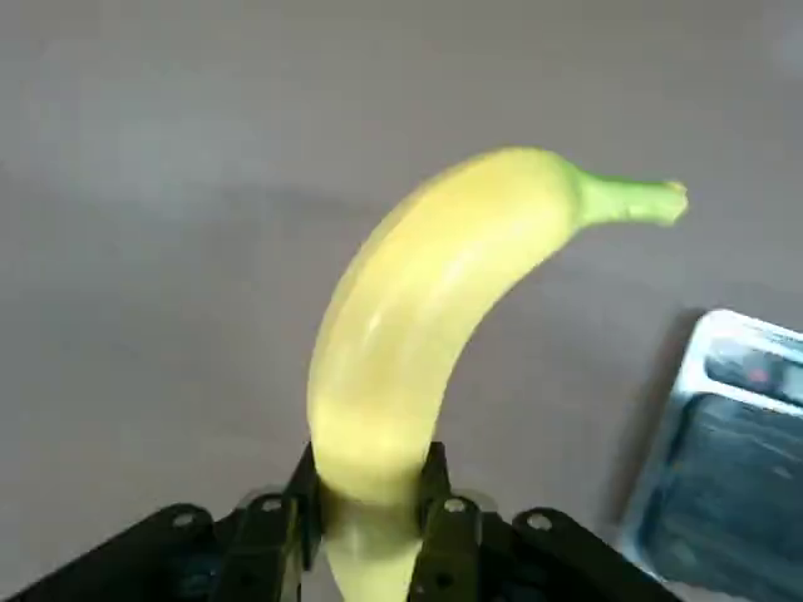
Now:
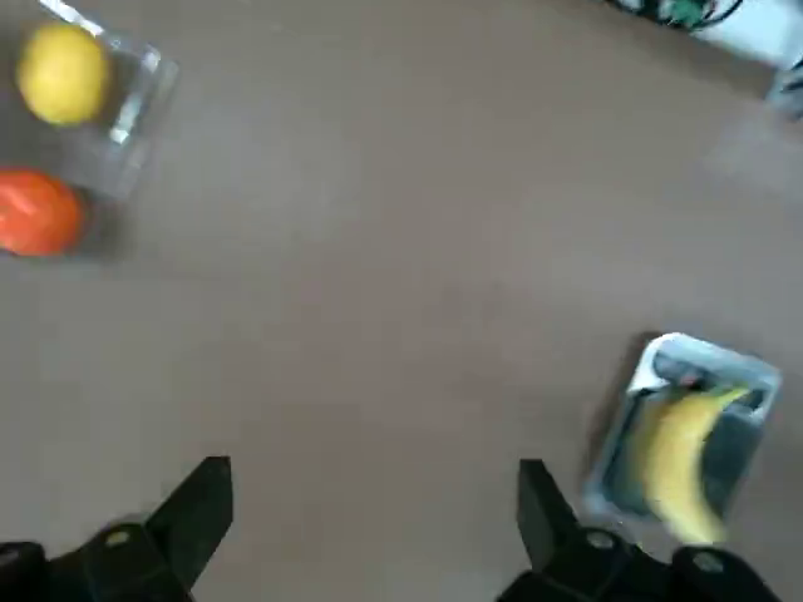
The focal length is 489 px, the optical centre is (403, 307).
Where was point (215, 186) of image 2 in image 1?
out of view
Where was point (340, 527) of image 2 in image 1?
out of view
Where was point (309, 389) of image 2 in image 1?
[134, 397]
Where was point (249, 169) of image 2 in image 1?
[27, 39]
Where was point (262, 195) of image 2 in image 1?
[53, 83]
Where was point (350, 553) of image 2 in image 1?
out of view
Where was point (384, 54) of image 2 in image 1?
out of view
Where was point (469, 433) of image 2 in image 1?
hidden
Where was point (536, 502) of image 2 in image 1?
on the gripper
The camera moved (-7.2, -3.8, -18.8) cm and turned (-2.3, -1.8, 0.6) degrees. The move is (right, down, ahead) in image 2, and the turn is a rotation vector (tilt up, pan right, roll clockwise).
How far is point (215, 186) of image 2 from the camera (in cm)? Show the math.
In image 1: out of view, so can't triangulate
Depth by eye ≈ 49.4 cm
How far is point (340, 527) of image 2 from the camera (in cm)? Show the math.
In image 1: out of view, so can't triangulate
Depth by eye ≈ 55.4 cm
